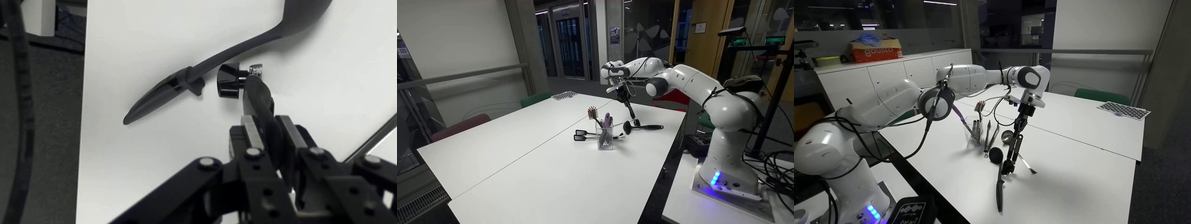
### Looking at this photo, is pixel 169,4 farther from the camera than pixel 396,56?
yep

### Pixel 201,9 and pixel 276,204: which one is nearer to the camera?
pixel 276,204

### Depth check: is pixel 60,121 in front of pixel 137,189 from the camera's point of view?
nope

